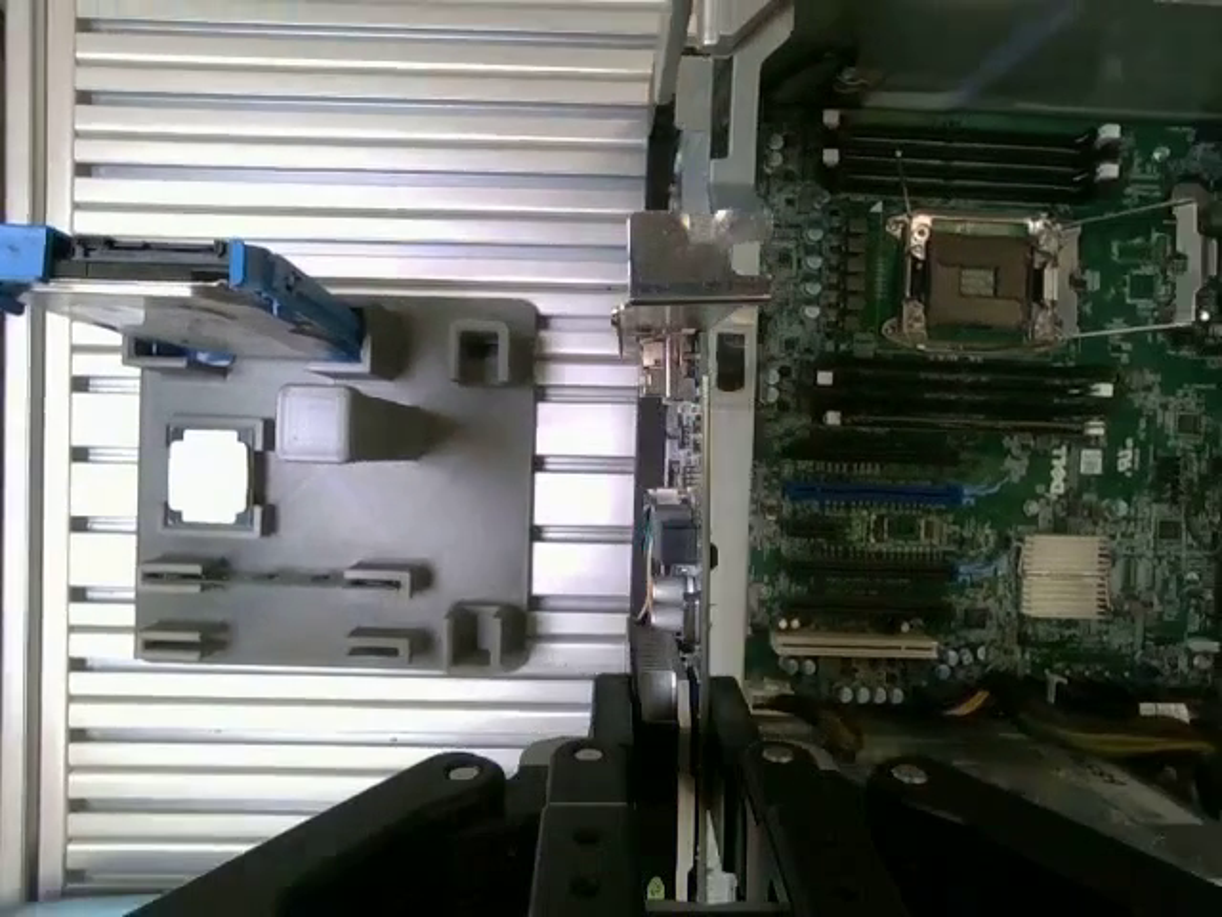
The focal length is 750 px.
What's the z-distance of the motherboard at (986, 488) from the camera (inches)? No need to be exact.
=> 16 in.
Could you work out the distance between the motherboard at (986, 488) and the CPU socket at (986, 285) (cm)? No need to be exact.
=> Just about 11 cm.
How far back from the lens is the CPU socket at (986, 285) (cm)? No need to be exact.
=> Roughly 40 cm from the viewpoint.
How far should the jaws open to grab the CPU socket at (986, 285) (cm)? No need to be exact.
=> Looks like 9 cm.
